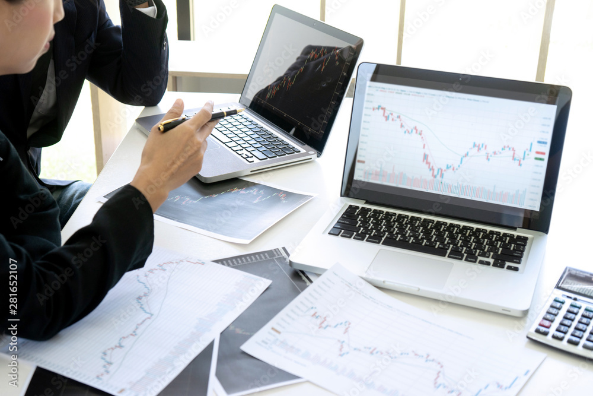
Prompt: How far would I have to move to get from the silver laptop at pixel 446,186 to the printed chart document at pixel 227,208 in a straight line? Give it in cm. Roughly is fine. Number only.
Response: 34

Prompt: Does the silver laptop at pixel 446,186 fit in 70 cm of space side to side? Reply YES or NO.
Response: YES

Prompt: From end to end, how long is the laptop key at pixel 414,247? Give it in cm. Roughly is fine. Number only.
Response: 9

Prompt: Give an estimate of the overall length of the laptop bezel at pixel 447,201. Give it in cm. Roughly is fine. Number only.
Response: 31

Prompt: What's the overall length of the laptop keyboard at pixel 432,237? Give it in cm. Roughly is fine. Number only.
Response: 26

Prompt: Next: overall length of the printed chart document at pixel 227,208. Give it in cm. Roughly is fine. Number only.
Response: 33

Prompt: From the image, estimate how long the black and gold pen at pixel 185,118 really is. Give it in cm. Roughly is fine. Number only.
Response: 12

